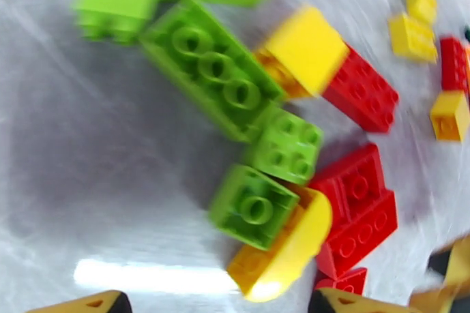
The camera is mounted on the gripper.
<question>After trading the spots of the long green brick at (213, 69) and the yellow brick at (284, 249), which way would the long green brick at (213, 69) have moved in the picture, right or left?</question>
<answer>right</answer>
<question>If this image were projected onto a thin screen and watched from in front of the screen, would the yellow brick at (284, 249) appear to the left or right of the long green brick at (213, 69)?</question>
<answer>right</answer>
